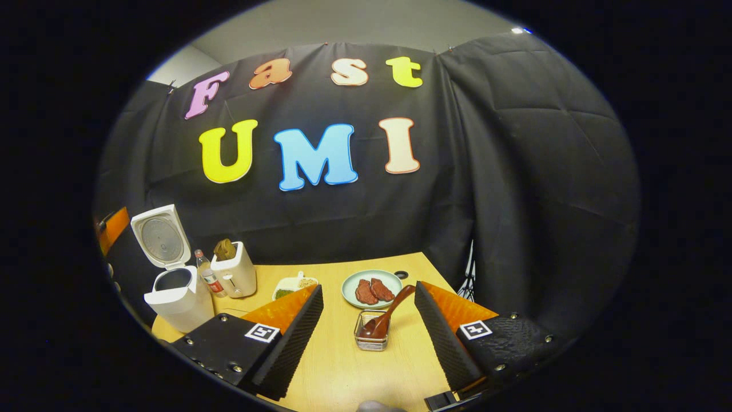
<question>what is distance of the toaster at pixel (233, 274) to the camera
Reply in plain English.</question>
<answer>In camera coordinates, the toaster at pixel (233, 274) has a depth of 17.3 inches.</answer>
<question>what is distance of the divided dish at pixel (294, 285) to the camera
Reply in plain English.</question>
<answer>In camera coordinates, the divided dish at pixel (294, 285) has a depth of 22.5 inches.</answer>
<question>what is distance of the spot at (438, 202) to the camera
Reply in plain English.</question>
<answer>In camera coordinates, the spot at (438, 202) has a depth of 34.0 inches.</answer>
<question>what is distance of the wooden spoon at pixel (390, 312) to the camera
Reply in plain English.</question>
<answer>In camera coordinates, the wooden spoon at pixel (390, 312) has a depth of 13.5 inches.</answer>
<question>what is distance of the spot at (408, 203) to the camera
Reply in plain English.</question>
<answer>In camera coordinates, the spot at (408, 203) has a depth of 33.4 inches.</answer>
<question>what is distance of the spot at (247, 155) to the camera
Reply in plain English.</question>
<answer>In camera coordinates, the spot at (247, 155) has a depth of 25.7 inches.</answer>
